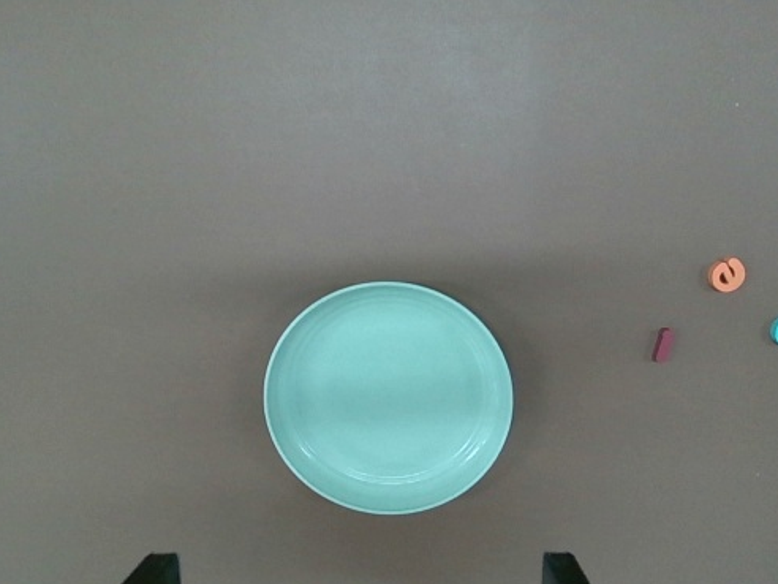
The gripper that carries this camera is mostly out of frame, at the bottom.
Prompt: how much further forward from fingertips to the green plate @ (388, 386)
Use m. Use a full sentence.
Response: In the gripper's forward direction, the gap from the tips to the green plate @ (388, 386) measures 0.339 m.

